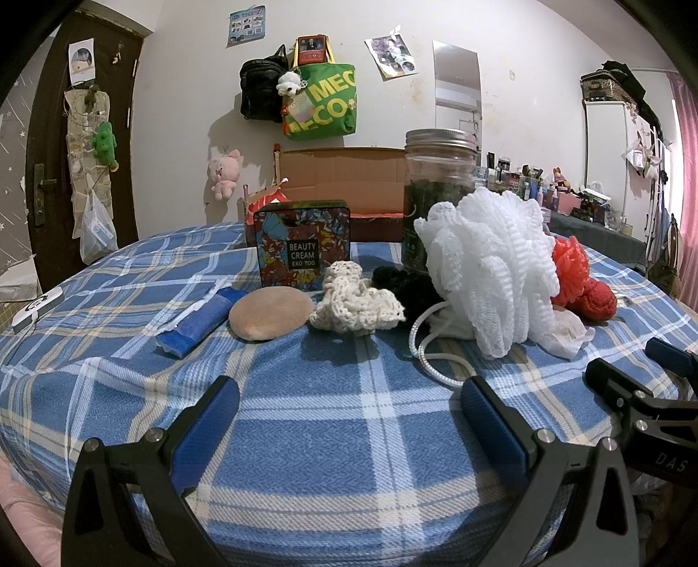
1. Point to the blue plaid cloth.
(349, 419)
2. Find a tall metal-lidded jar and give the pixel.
(439, 188)
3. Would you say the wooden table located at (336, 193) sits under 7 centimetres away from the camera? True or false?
Not in view.
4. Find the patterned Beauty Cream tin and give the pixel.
(301, 244)
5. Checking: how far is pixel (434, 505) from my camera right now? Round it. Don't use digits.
Six centimetres.
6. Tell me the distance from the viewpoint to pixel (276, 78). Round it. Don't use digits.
Eighty-one centimetres.
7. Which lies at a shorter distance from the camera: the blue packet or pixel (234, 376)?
Pixel (234, 376).
